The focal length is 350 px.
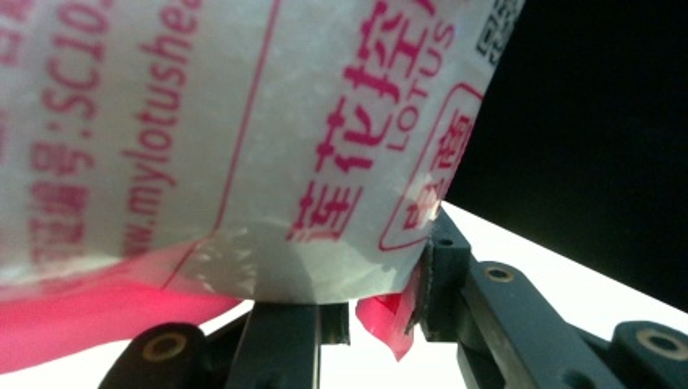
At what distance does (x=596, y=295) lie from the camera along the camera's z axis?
257 mm

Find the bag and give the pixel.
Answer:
(242,122)

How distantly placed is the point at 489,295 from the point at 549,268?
0.829 feet

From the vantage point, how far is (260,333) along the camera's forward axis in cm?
6.0

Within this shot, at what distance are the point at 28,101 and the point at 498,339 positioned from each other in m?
0.075

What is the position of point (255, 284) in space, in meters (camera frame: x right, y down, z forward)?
(-0.016, 0.016, 0.065)

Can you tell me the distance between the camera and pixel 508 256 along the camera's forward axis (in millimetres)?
284

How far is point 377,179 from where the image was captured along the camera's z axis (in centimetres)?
6.0

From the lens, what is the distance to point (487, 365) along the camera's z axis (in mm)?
72

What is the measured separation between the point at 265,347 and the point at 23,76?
0.048m

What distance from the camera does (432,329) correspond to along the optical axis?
8.5 centimetres

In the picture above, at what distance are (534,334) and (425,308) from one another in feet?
0.092

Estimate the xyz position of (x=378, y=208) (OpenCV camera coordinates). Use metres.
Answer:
(0.006, 0.002, 0.063)

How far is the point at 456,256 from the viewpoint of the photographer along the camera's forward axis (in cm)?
7.9

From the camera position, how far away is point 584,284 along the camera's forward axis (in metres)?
0.266
